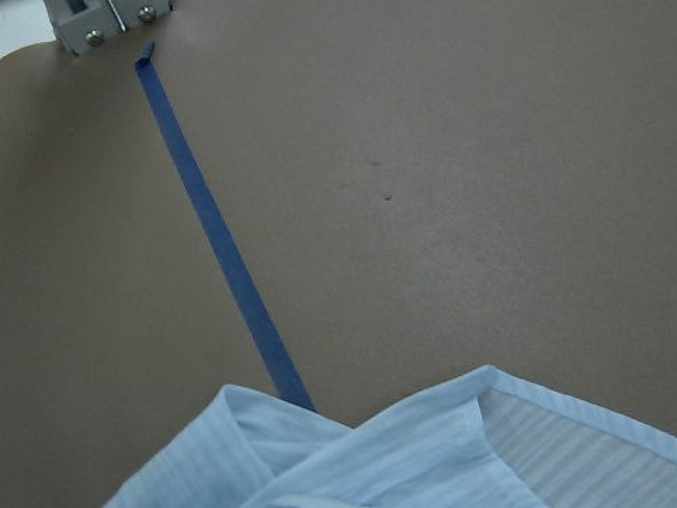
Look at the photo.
The camera is separated from the spot at (x=658, y=390) by 0.22 metres.
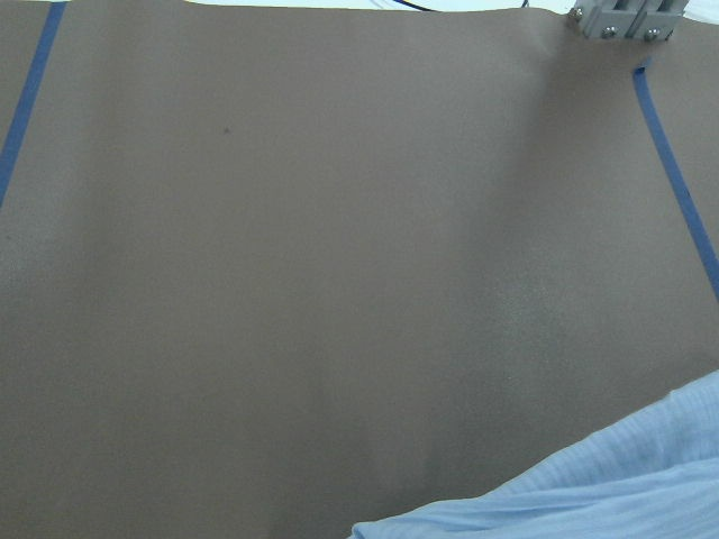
The camera is separated from the spot at (x=140, y=510) by 0.22 metres.
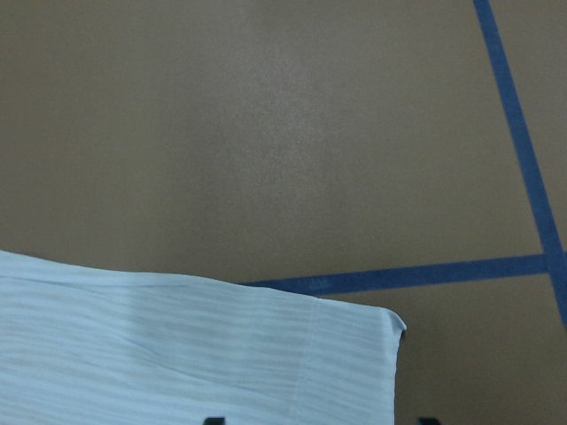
The camera is separated from the spot at (x=218, y=138) by 0.24 metres.
